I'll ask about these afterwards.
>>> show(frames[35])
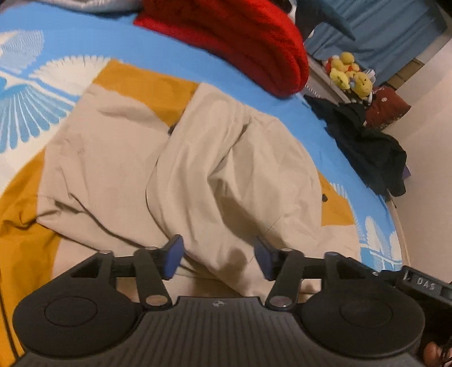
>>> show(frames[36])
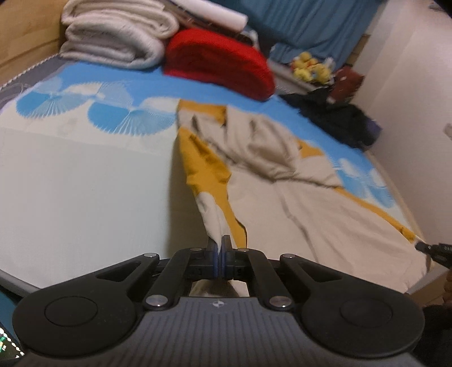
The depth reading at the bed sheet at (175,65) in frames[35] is 383 millimeters.
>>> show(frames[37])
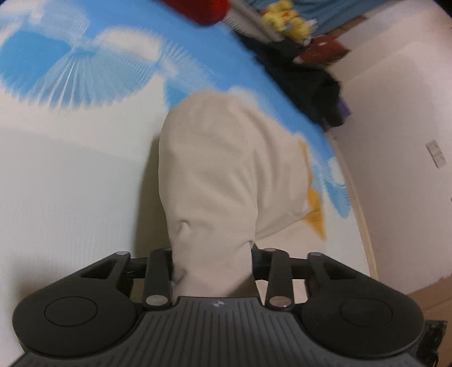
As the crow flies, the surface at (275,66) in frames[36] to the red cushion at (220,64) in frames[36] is 838 millimeters.
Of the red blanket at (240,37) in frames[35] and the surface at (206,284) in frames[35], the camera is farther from the red blanket at (240,37) in frames[35].
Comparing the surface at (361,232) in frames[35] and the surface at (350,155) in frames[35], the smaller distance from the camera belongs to the surface at (361,232) in frames[35].
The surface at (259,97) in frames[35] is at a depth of 521 millimeters.
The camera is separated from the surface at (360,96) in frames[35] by 1058 millimeters.
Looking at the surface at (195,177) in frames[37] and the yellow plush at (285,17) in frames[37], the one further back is the yellow plush at (285,17) in frames[37].
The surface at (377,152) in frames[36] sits 1422 millimeters from the camera.
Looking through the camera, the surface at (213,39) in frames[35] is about 465 millimeters away.
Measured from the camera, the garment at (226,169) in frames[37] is 143 millimeters away.
